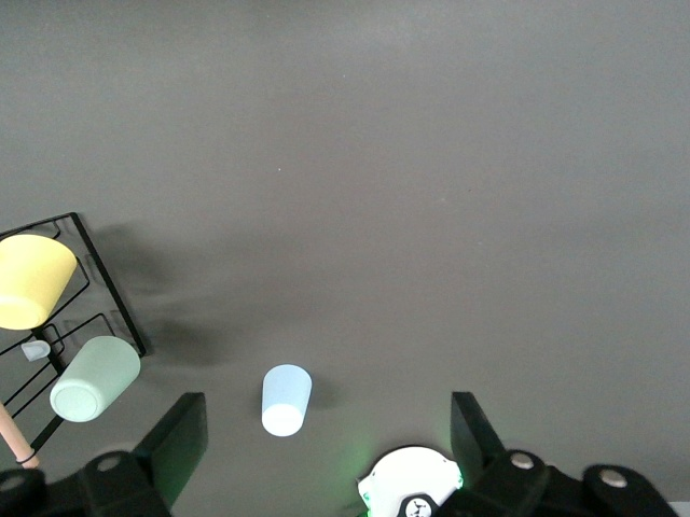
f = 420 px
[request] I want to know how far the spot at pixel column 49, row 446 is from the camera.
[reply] roughly 27 inches
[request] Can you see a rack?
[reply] yes
